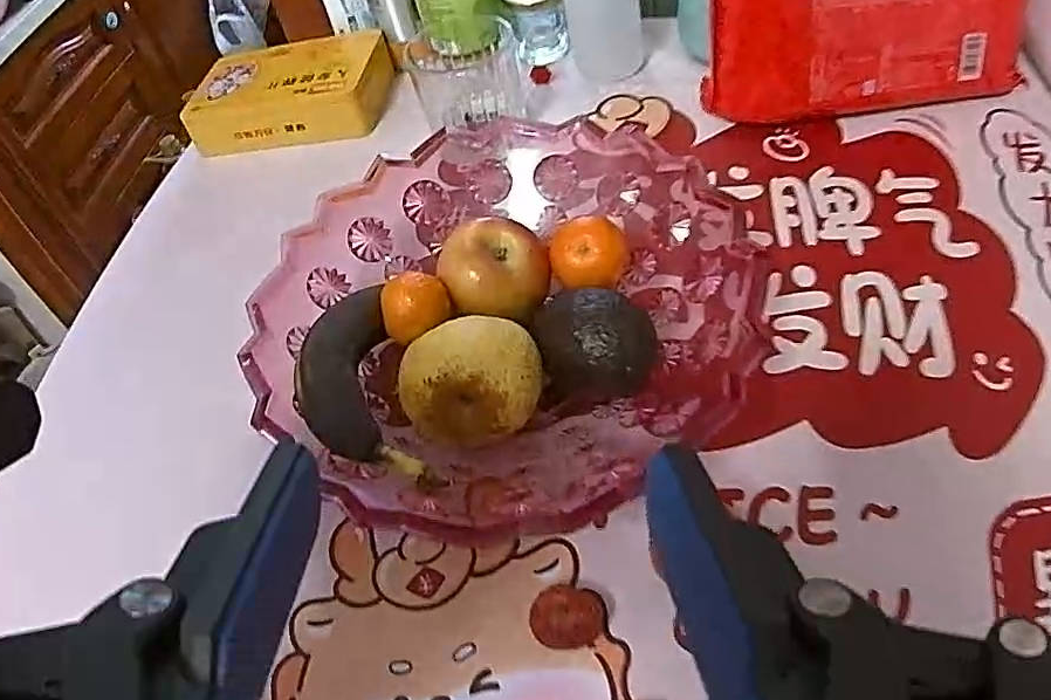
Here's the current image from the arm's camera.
- Would the dark banana be cut away before the middle if you cropped the photo bit by bit from its left side?
= yes
- Would a robot be mistaken if it reported that the dark banana appears left of the avocado in the camera image?
= no
